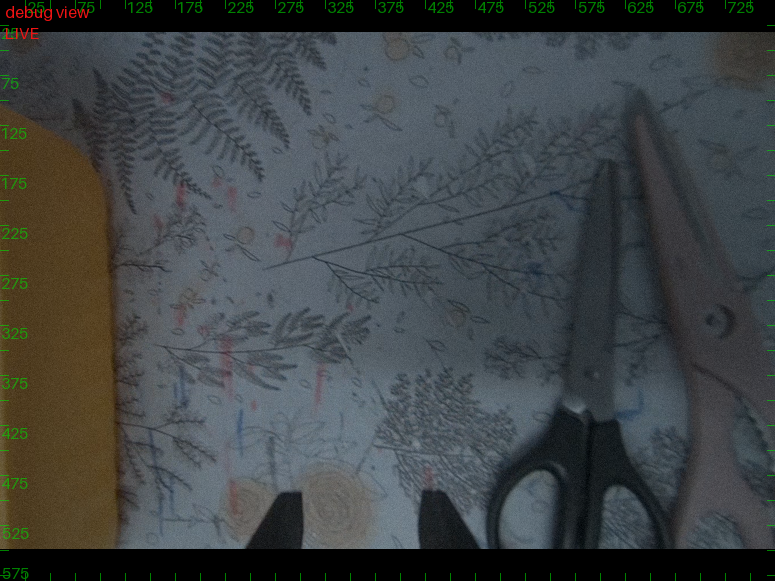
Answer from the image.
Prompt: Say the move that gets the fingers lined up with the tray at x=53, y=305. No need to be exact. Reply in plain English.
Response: 5 inches to the left and 0 inches up.

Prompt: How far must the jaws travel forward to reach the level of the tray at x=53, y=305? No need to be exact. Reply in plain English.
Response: That'd be 3 inches.

